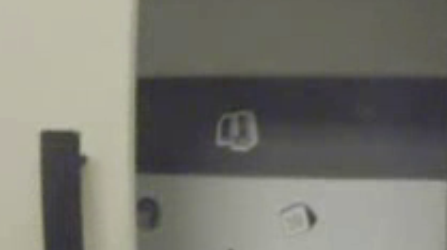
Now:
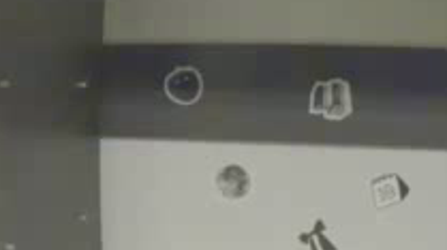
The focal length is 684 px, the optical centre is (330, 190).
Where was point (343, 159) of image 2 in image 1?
[252, 189]
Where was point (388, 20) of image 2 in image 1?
[290, 50]
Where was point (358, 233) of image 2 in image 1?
out of view
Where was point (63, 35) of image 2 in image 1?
out of view
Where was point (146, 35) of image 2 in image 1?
hidden
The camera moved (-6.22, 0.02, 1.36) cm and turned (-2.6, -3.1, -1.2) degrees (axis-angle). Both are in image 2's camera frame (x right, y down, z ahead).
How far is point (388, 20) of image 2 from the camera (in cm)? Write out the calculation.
Same point in image 1: (290, 50)
Lens distortion: too large to triangulate
Depth ≈ 72.0 cm
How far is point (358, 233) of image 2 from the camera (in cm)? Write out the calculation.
Same point in image 1: out of view, so can't triangulate
Depth ≈ 77.0 cm
